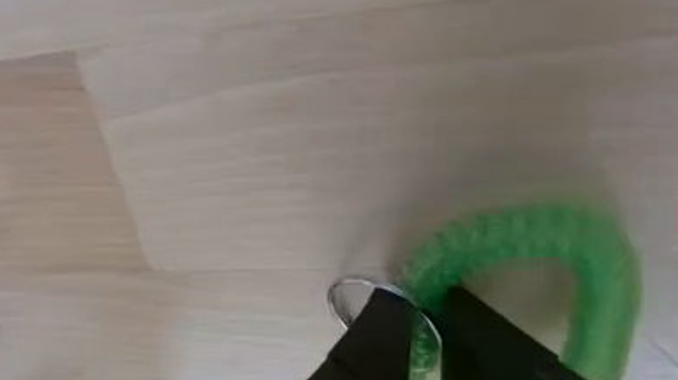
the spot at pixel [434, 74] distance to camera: 0.092 m
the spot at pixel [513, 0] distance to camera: 0.084 m
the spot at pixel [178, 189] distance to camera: 0.115 m
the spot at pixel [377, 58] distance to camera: 0.093 m
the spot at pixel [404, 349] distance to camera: 0.076 m
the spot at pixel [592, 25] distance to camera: 0.083 m
